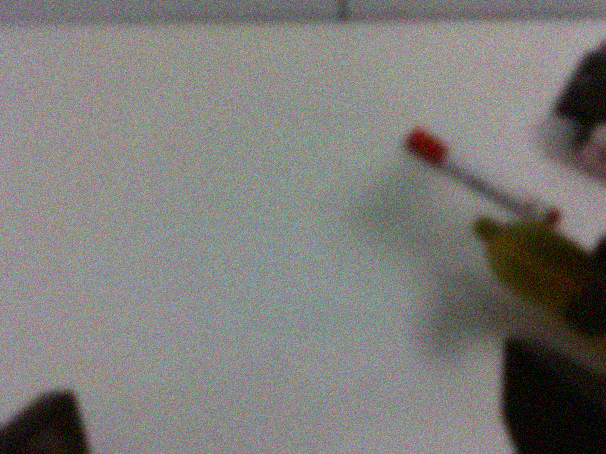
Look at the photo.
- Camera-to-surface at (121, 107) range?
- around 485 mm
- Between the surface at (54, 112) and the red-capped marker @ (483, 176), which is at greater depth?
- the surface at (54, 112)
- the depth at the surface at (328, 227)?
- around 386 mm
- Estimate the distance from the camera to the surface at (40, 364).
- around 320 mm
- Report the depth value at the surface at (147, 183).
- around 419 mm
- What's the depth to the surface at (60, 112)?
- around 482 mm
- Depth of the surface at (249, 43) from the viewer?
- around 557 mm
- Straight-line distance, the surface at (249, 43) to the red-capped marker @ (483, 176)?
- around 314 mm
